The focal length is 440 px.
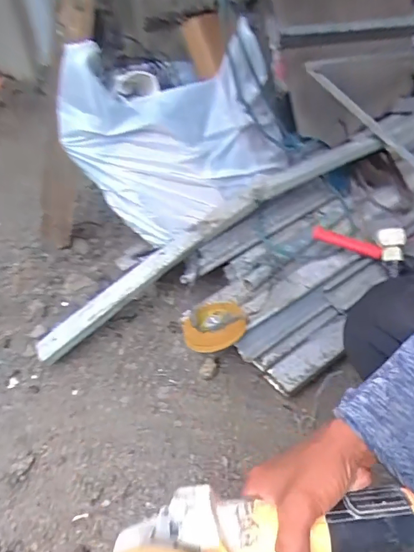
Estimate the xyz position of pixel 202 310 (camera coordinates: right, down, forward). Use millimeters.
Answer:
(-8, 60, 770)

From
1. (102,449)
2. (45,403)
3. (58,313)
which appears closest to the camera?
(102,449)

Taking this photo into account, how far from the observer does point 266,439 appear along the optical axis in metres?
0.684

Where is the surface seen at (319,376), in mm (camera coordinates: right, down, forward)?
(179, 161, 703)

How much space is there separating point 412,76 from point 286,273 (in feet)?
2.122

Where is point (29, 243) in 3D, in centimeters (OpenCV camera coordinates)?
(-42.7, -7.8, 106.5)

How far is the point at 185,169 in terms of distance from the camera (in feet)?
2.730

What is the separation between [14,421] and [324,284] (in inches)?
22.89

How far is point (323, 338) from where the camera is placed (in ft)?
2.424

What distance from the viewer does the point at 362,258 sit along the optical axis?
0.805 m

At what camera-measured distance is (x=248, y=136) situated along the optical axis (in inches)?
33.71

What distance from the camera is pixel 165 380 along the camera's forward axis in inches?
30.76

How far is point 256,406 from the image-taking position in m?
0.726

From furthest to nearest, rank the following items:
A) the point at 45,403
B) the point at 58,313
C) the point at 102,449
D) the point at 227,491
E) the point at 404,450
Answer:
the point at 58,313 → the point at 45,403 → the point at 102,449 → the point at 227,491 → the point at 404,450

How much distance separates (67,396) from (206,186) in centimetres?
46.2

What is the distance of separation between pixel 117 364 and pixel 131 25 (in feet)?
2.078

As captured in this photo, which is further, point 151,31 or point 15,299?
point 15,299

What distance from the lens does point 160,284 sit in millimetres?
922

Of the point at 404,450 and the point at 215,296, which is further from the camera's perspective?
the point at 215,296

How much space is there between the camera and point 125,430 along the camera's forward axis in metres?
0.719

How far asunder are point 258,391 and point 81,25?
26.74 inches

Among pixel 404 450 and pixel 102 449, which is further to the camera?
pixel 102 449

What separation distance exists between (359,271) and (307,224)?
0.177 meters
